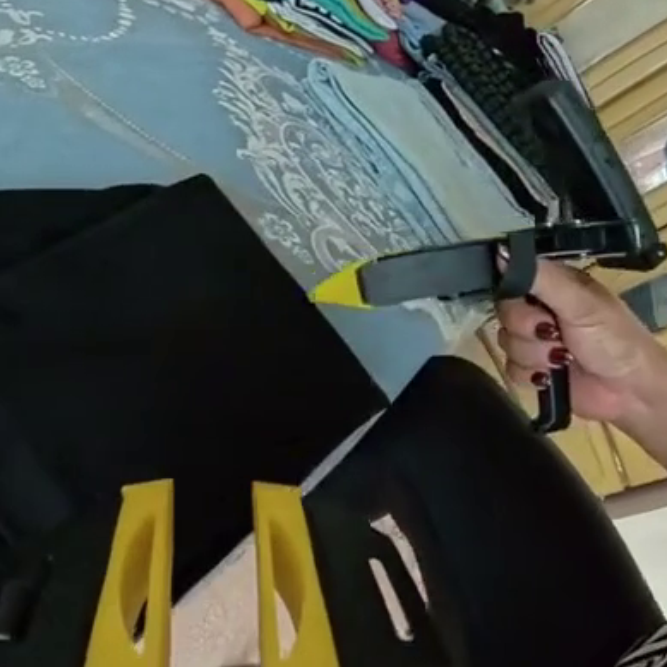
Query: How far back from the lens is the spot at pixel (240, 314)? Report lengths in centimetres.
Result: It's roughly 33.5 cm from the lens.
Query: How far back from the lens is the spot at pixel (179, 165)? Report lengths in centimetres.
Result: It's roughly 41.6 cm from the lens.
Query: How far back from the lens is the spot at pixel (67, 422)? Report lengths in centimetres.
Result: It's roughly 21.2 cm from the lens.
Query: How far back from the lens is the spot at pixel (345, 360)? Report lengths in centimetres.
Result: It's roughly 37.9 cm from the lens.
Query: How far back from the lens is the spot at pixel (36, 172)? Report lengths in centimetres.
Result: It's roughly 31.0 cm from the lens.
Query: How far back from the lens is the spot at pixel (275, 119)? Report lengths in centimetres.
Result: It's roughly 58.2 cm from the lens.
